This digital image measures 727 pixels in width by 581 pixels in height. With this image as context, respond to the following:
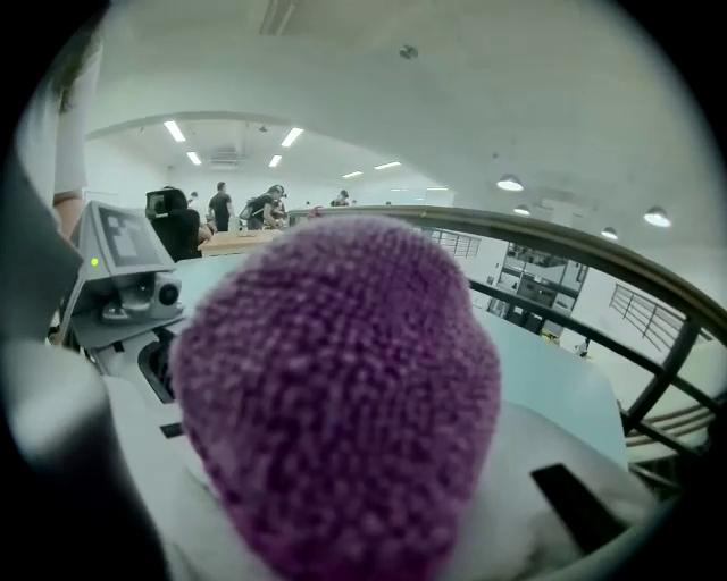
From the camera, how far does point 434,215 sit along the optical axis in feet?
1.840

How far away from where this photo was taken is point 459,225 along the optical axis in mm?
502

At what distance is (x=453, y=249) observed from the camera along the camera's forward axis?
5.117 meters

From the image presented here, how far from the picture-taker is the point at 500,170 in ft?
10.184

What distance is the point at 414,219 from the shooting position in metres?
0.634

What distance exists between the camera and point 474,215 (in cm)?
45.2

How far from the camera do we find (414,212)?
0.623 meters

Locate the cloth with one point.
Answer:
[341, 386]

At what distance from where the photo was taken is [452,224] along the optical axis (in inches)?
20.47
